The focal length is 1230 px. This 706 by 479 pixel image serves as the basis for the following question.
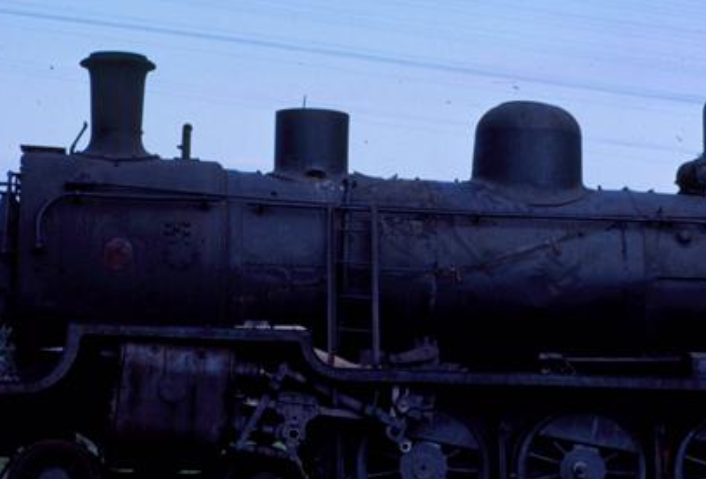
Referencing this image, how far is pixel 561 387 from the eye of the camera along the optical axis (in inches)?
435

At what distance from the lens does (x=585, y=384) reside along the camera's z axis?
10852mm

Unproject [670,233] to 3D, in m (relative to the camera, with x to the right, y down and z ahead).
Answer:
(3.04, -0.06, 11.63)

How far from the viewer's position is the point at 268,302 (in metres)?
11.2

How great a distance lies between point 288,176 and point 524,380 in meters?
2.96

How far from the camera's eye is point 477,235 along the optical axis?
37.6 ft

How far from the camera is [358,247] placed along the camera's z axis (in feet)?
37.2

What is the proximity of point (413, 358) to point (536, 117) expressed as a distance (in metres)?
2.75

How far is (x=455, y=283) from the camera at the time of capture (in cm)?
1139

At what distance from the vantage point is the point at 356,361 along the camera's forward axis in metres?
11.6

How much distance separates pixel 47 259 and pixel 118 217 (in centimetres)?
68

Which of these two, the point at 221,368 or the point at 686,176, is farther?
the point at 686,176

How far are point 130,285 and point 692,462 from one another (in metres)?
5.45

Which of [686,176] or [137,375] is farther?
[686,176]

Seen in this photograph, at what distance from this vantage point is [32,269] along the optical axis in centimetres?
1084

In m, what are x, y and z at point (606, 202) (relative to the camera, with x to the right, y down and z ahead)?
(2.45, -0.36, 11.80)

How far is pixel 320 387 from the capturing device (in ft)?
35.7

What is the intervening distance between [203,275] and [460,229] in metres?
2.38

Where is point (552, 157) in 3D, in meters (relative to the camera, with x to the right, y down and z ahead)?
(1.95, -0.81, 11.96)

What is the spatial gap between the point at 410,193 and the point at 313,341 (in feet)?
5.41
